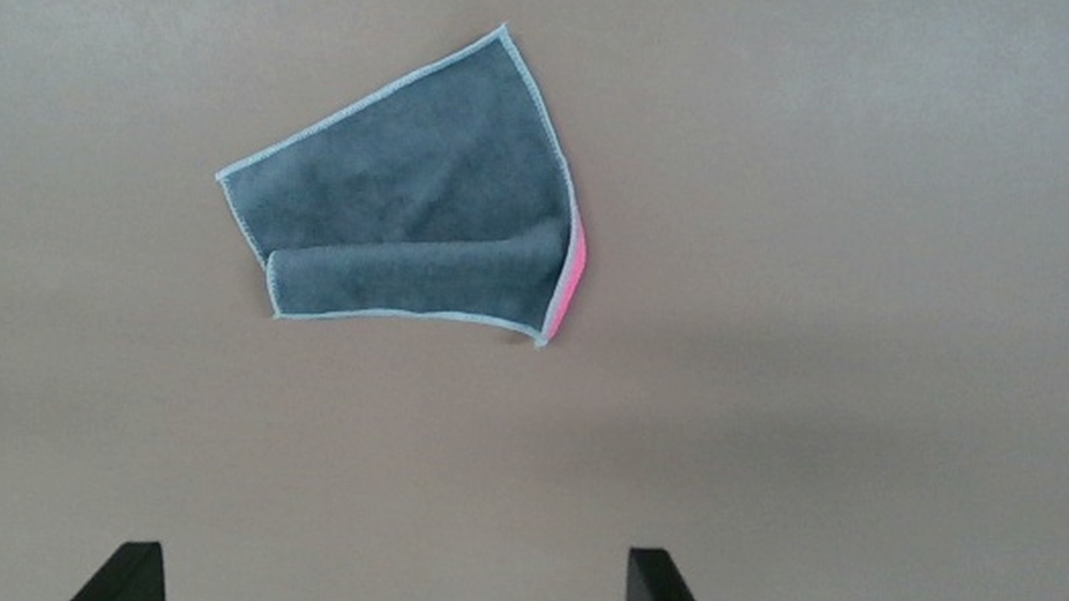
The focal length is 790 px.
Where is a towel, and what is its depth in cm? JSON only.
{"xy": [424, 202], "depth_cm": 57.4}
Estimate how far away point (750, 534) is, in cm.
62.0
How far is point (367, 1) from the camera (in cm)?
55.1
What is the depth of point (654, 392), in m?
0.600
